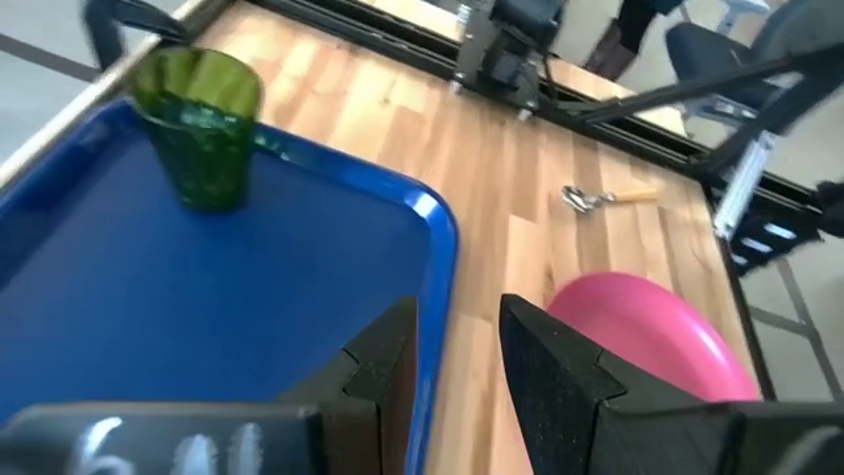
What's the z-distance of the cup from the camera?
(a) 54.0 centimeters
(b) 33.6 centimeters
b
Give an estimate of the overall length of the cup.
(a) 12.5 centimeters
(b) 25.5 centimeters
a
